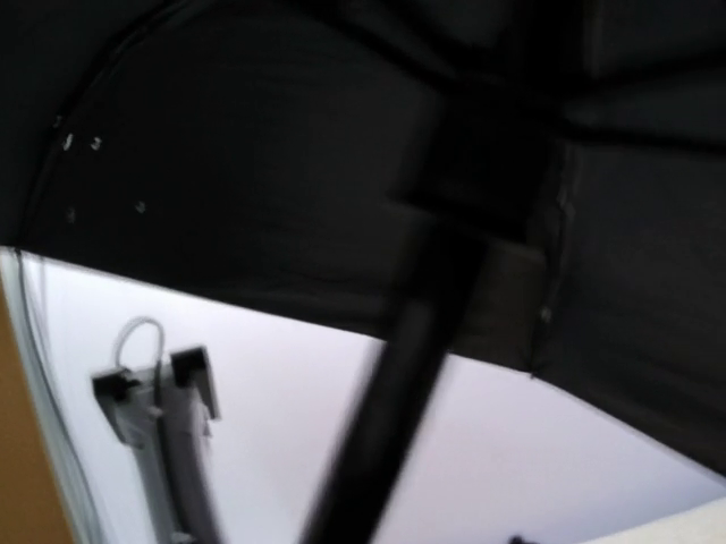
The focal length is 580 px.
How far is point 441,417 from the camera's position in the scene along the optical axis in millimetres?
734

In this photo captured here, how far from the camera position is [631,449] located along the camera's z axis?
74.1 centimetres

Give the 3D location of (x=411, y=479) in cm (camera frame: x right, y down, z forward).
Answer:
(7.1, 27.5, 74.0)

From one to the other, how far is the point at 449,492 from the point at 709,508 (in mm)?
383

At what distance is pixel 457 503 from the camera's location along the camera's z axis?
0.743 metres

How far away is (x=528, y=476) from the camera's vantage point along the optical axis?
0.742 meters

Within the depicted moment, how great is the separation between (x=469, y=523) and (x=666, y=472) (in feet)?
0.971

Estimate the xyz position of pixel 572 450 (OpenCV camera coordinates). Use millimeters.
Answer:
(292, 242, 740)

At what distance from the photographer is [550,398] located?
0.733 metres

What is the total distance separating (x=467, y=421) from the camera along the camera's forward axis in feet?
2.411

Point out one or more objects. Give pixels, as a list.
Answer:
- blurred dark shaft (396, 397)

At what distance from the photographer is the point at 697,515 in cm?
70.9

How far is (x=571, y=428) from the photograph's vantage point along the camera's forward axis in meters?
0.738
